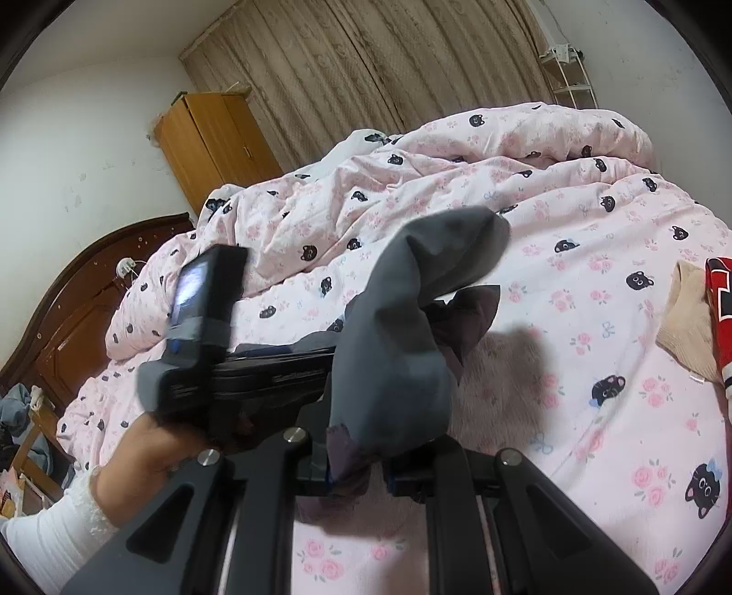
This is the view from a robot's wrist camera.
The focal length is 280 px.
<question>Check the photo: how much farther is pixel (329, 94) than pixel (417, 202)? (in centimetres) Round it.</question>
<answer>122 centimetres</answer>
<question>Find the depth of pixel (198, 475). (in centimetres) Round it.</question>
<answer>6 centimetres</answer>
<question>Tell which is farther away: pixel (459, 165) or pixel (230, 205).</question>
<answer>pixel (230, 205)</answer>
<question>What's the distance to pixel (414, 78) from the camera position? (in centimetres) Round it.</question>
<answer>141 centimetres</answer>
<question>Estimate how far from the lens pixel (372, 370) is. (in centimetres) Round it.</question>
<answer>8 centimetres</answer>
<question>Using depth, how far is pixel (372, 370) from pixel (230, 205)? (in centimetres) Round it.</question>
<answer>58 centimetres</answer>
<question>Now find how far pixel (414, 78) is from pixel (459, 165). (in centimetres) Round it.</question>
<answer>167 centimetres</answer>
